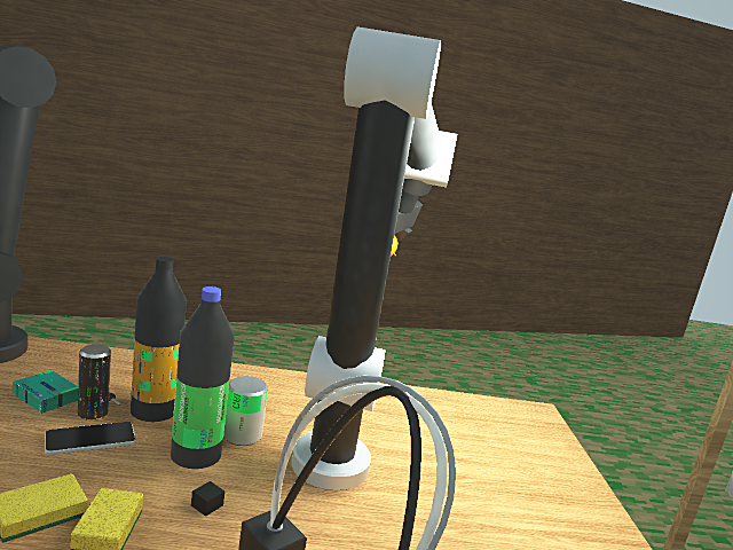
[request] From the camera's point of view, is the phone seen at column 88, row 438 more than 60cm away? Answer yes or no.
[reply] Yes
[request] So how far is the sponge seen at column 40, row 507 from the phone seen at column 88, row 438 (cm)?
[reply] It's about 20.6cm.
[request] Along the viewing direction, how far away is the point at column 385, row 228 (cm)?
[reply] Close to 90.4cm.
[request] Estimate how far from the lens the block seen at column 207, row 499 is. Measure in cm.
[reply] 91.8cm or so.
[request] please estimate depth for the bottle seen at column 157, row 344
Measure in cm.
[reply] Around 109.0cm.
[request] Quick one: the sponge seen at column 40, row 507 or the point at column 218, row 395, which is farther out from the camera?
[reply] The farther one is the point at column 218, row 395.
